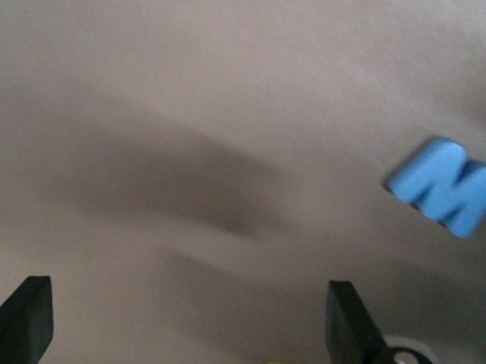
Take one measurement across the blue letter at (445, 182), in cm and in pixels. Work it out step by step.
Actual span: about 3.0 cm
Edges: (424, 215), (465, 152)
Span in pixels = sqrt((465 - 424)^2 + (215 - 152)^2) = 75 px
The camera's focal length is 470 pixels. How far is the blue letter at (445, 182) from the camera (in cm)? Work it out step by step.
Distance = focal length * actual span / span in pixels = 470 * 3.0 / 75 = 18.8 cm
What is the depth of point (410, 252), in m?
0.204
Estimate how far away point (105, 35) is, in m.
0.181
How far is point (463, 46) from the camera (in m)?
0.180
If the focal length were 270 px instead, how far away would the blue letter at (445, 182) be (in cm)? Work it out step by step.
Distance = focal length * actual span / span in pixels = 270 * 3.0 / 75 = 10.8 cm
